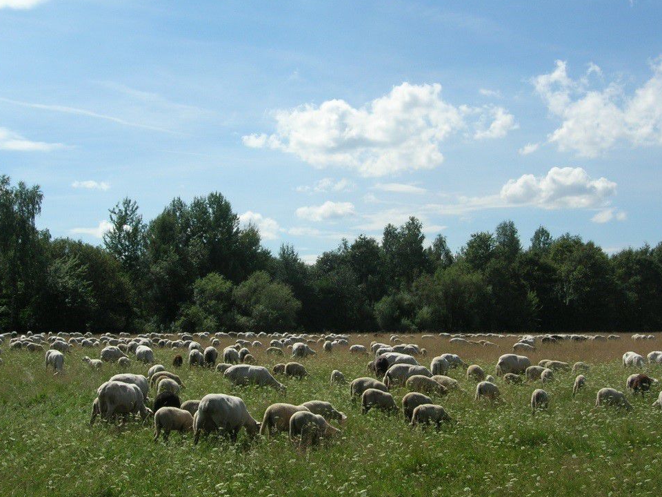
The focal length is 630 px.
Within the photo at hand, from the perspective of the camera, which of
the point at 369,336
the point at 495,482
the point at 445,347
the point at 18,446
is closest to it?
the point at 495,482

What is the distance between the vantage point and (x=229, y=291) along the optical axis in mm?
71616

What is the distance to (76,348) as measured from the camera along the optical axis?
1345 inches

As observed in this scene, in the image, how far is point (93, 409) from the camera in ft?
48.4

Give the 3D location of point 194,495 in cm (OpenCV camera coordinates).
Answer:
(-211, 380, 983)

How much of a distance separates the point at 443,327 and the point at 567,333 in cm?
1429

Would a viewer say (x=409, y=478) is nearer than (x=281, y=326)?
Yes

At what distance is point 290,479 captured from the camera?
1055cm

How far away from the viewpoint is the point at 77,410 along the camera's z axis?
1648 centimetres

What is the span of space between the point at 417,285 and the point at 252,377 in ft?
202

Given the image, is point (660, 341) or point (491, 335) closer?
point (660, 341)

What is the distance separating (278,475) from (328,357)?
20.5 m

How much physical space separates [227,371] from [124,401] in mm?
5792

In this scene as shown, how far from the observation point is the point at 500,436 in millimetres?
12705

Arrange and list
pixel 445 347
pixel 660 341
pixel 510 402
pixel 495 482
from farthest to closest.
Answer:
pixel 660 341, pixel 445 347, pixel 510 402, pixel 495 482

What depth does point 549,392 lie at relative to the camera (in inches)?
739

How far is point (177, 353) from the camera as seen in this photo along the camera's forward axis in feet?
107

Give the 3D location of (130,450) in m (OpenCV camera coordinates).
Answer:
(-3.83, 3.87, 12.20)

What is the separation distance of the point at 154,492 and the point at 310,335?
43020 millimetres

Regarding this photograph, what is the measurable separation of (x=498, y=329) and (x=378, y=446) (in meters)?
67.2

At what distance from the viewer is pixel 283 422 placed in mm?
13496

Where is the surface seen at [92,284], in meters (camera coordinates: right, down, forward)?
(-26.18, 3.99, 69.68)

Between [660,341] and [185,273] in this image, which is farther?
[185,273]
